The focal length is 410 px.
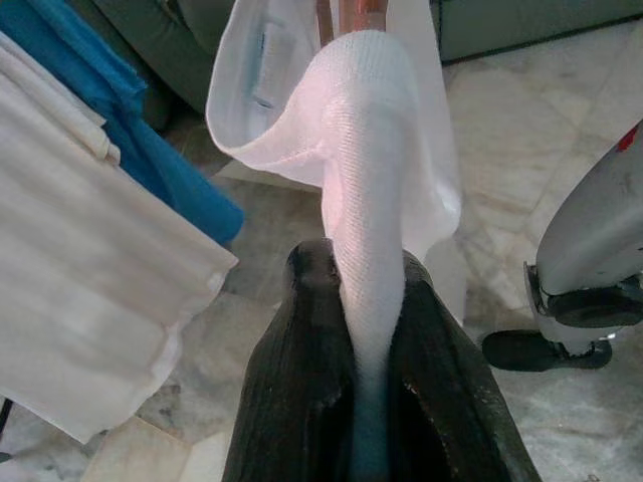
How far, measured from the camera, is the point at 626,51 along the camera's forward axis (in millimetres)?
961

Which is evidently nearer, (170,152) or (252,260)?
(170,152)

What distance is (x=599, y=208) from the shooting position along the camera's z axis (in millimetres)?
299

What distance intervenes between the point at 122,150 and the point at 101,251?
17.5 cm

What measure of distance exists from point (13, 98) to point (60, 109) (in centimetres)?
5.3

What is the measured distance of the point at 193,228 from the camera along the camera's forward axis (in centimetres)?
81.1

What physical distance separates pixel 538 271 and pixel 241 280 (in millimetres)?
658

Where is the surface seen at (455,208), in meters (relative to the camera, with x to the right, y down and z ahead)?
(0.044, -0.011, 0.136)

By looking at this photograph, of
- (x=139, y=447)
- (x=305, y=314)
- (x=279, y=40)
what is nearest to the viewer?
(x=305, y=314)

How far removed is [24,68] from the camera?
522 millimetres

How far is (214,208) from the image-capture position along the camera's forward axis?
89.5cm

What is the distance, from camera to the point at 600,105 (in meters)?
0.913

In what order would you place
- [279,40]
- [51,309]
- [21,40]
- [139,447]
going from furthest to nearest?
[139,447], [51,309], [21,40], [279,40]

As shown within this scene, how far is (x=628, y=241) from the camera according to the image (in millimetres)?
295

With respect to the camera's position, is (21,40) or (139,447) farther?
(139,447)

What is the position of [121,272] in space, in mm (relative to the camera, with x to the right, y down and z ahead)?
(-362, 59, 717)

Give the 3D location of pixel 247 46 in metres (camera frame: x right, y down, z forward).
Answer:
(-0.034, -0.086, 0.179)

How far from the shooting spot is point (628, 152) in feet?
0.894

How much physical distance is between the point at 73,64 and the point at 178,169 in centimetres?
26.5

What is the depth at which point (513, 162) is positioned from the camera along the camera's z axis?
2.991 feet

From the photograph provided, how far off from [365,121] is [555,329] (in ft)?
1.545

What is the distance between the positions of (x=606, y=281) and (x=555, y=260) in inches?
1.87
